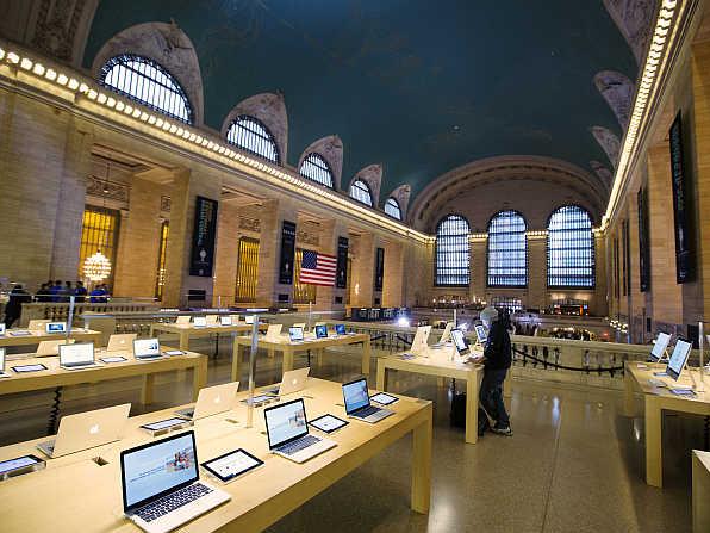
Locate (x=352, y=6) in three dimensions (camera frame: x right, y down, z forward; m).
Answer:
(-0.10, -9.40, 13.47)

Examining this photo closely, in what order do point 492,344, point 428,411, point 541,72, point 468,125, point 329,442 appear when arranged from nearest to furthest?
point 329,442, point 428,411, point 492,344, point 541,72, point 468,125

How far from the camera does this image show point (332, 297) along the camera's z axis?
21831 mm

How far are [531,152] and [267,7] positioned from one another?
20.1 metres

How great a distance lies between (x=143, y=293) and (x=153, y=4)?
1159 cm

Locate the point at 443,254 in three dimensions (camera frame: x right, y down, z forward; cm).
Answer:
(818, -108, 3408)

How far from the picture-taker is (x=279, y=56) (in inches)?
585

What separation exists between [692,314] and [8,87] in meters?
16.9

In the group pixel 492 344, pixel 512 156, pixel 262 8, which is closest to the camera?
pixel 492 344

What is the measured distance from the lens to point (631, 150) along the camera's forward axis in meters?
13.4

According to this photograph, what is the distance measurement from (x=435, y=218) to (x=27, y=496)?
113 ft

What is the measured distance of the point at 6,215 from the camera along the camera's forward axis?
9.76 meters

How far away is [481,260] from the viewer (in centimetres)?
3167

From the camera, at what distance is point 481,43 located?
1511cm

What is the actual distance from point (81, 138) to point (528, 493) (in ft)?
46.5

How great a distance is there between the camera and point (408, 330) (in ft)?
31.6

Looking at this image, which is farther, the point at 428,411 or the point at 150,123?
the point at 150,123

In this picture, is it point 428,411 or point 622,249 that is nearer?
point 428,411

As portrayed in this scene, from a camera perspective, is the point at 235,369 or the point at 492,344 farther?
the point at 235,369

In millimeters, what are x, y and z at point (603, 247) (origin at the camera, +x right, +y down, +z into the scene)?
(18625, -1420, 27612)

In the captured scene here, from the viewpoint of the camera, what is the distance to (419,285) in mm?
32956

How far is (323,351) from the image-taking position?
9667mm

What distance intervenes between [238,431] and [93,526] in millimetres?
1183
